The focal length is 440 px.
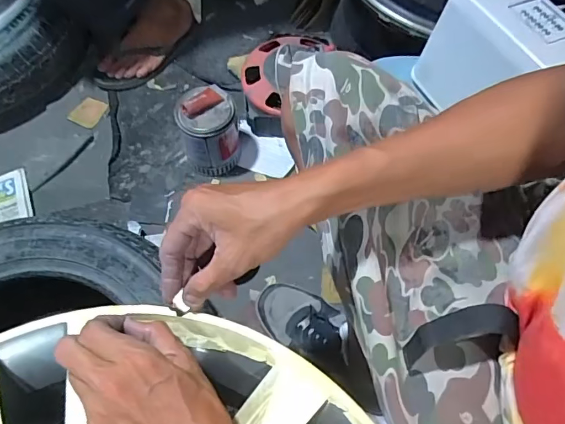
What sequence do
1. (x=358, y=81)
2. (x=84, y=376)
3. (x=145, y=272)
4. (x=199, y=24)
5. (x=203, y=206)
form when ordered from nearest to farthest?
1. (x=84, y=376)
2. (x=203, y=206)
3. (x=358, y=81)
4. (x=145, y=272)
5. (x=199, y=24)

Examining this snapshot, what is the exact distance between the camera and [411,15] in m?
0.73

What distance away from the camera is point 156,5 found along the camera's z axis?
88.5 cm

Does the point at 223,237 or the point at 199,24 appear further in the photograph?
the point at 199,24

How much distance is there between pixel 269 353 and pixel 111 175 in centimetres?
60.2

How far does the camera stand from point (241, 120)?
898 mm

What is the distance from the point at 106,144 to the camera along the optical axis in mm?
868

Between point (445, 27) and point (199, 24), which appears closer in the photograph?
point (445, 27)

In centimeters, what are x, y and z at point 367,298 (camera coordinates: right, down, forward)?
(7.3, 7.5, 38.4)

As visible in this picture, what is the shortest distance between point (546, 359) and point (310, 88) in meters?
0.29

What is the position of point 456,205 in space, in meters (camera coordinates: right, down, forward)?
(0.161, -0.006, 0.419)

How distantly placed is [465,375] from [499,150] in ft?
0.59

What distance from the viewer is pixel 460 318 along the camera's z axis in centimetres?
34.9

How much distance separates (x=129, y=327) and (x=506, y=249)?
0.34m

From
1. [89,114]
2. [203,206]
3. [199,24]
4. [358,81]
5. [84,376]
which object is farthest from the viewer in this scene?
[199,24]

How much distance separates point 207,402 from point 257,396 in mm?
52

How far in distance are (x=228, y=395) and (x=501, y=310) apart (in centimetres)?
23.0

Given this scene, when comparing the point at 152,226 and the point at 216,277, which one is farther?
the point at 152,226

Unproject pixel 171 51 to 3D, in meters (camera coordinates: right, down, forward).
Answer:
(-0.246, -0.354, 0.960)

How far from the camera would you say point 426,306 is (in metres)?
0.41

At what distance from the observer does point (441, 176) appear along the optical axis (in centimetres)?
34.8

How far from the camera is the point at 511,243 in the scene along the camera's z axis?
41.2cm

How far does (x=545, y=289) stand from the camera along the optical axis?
1.117 feet
